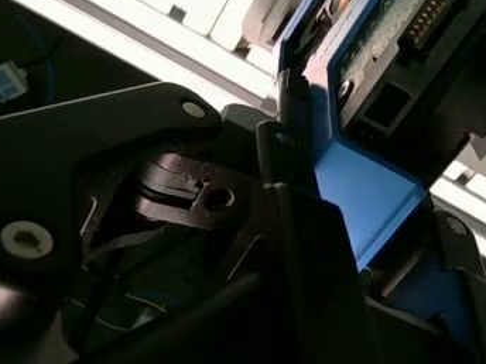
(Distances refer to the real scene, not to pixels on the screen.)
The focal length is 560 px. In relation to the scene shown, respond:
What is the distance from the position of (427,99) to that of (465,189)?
25.6cm

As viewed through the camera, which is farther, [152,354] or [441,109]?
[441,109]

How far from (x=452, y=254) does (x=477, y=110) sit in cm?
3.0

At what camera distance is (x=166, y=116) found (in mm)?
106

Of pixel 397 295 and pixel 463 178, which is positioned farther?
pixel 463 178

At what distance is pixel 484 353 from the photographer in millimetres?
82

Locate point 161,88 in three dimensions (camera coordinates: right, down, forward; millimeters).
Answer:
(-16, -19, 113)

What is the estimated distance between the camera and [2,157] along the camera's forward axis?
8.0 centimetres

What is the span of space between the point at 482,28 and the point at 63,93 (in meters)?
1.240

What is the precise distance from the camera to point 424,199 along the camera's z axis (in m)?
0.130

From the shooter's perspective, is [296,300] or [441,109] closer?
[296,300]

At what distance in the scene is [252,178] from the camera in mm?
112

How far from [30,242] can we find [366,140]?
0.074 metres

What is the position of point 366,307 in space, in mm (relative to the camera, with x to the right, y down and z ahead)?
(18, 18, 80)

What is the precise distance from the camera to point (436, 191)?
34.7cm

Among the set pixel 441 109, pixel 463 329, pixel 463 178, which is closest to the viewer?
pixel 463 329

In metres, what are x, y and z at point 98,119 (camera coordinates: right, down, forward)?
(-0.024, -0.011, 0.097)

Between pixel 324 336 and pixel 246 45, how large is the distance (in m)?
0.261

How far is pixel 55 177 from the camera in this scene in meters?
0.081

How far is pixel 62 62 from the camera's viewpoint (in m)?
1.215

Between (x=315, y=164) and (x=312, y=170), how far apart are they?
1.0 cm

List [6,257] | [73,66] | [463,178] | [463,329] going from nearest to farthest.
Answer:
[6,257] → [463,329] → [463,178] → [73,66]

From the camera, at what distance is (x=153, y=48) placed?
31.8 cm
